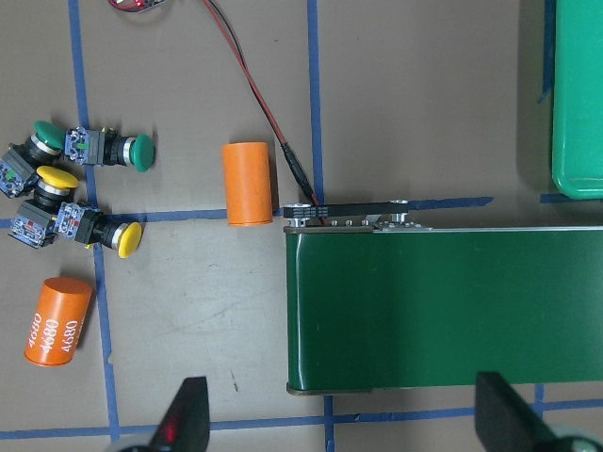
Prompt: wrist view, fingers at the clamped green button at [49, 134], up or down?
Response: up

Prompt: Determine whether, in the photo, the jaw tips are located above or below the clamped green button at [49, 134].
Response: below

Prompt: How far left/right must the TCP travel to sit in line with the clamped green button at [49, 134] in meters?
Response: left by 0.272 m

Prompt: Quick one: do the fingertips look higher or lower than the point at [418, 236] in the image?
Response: lower

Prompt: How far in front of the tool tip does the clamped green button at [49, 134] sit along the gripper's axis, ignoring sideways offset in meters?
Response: 0.296 m

